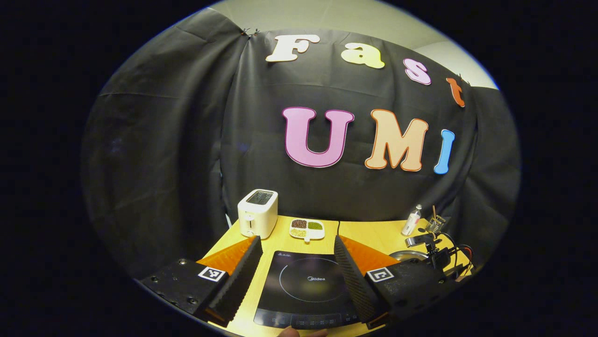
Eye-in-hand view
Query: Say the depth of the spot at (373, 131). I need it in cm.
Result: 57.9 centimetres from the camera.
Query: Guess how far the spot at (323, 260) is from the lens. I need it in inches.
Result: 14.6 inches from the camera.
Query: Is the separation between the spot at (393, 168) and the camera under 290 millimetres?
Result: nope
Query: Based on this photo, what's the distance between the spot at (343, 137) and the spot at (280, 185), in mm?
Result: Around 370 millimetres.
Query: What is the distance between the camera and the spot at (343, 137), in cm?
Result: Somewhere near 60.1 centimetres.
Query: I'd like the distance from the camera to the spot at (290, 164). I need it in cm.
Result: The depth is 65.5 centimetres.
